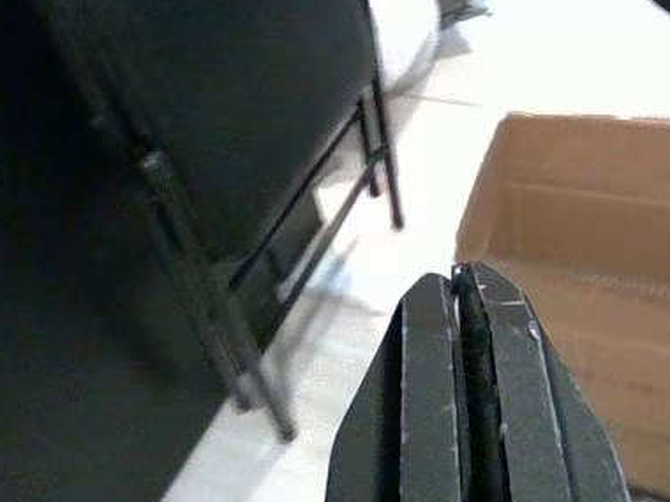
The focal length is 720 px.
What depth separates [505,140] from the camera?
2.258 feet

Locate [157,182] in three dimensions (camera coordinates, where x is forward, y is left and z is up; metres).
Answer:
(0.603, 0.144, 0.057)

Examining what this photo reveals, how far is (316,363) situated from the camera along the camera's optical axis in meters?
1.040

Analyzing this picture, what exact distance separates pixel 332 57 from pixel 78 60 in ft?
1.219

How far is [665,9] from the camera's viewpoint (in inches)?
30.77

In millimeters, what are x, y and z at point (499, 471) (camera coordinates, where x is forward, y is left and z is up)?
(68, -16, -21)

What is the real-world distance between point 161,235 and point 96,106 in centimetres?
14.5

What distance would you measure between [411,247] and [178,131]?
60.2 centimetres

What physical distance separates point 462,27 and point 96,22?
1.188 m

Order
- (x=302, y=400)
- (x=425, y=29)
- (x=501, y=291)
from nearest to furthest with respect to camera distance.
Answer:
(x=501, y=291) < (x=302, y=400) < (x=425, y=29)

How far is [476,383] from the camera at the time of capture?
77mm

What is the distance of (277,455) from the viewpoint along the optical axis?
956 millimetres

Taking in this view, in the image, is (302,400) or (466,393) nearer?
(466,393)

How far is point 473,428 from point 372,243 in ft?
3.636

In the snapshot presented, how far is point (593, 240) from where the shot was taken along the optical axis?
745mm

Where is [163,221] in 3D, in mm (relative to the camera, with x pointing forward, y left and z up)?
(652, 150, 28)

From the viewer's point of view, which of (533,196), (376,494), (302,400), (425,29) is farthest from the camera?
(425,29)

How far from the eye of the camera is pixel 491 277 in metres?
0.092

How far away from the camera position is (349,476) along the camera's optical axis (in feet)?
0.235

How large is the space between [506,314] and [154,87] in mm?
547

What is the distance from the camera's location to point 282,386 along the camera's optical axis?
102.6 cm

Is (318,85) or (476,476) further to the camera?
(318,85)
